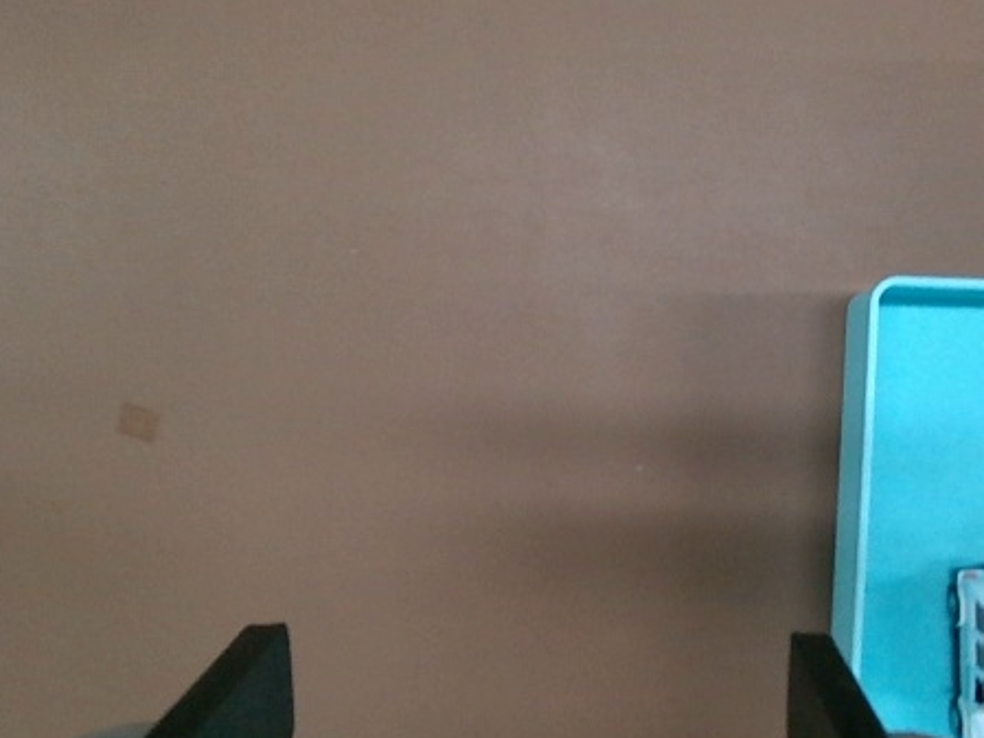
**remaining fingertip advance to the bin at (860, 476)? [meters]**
0.312

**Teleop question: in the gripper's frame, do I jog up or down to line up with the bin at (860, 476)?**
down

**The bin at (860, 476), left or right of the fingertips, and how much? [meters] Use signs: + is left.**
-0.159

